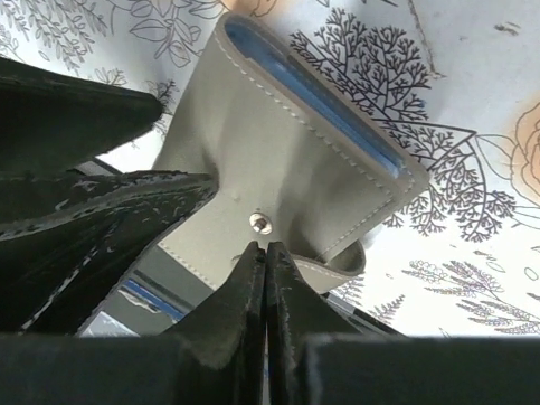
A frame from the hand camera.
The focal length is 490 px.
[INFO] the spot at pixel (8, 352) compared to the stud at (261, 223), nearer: spot at pixel (8, 352)
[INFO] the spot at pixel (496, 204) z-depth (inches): 5.6
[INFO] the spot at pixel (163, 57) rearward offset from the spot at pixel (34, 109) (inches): 0.9
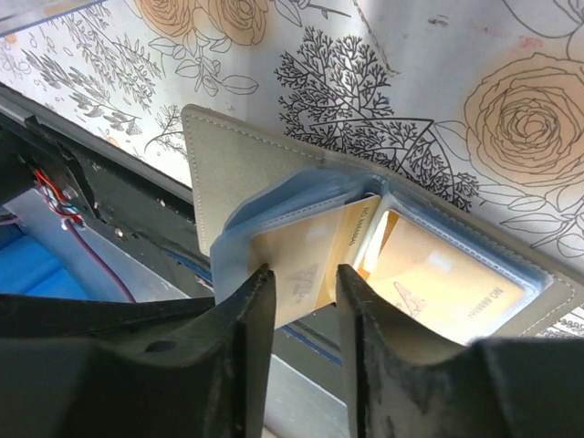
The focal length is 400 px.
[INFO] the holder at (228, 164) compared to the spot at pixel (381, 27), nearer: spot at pixel (381, 27)
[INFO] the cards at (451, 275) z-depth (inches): 5.7
